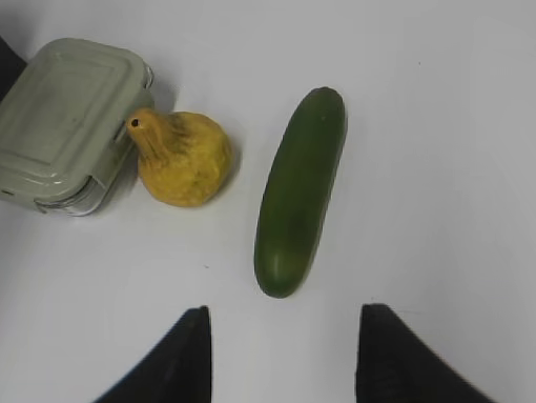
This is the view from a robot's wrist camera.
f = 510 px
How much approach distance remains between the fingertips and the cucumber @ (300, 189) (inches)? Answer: approximately 9.7 inches
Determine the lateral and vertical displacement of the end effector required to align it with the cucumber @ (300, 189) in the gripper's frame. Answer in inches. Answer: right: 0.6 inches, down: 2.0 inches
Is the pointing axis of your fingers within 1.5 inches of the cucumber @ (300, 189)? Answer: no
